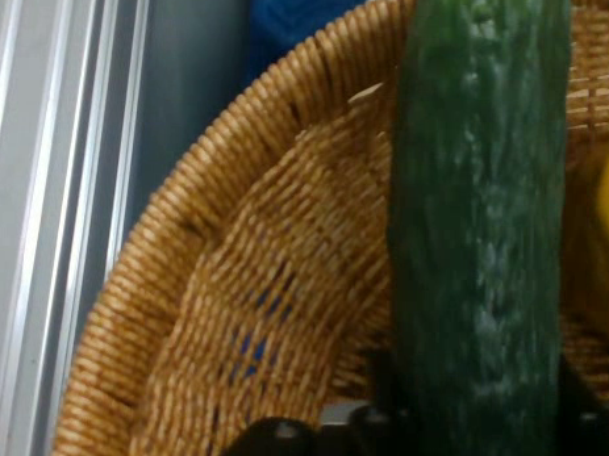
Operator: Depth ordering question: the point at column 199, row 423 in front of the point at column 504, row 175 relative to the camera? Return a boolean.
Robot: False
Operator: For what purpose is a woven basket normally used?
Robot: Holding or carrying items
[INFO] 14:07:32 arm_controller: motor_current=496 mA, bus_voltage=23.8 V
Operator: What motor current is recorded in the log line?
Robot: The recorded motor current is 496 mA.
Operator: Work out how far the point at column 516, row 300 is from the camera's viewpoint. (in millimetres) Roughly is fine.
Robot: 133
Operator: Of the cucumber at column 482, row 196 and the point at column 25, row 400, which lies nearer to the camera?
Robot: cucumber at column 482, row 196
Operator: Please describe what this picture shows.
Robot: The picture shows a close view of a long green cucumber above a brown woven basket, with dark gripper parts at the bottom edge and a ridged metallic surface on the left.
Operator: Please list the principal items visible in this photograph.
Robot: Cucumber, wicker basket, gripper, metallic ridged surface
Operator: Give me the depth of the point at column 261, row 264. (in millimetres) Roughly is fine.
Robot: 223
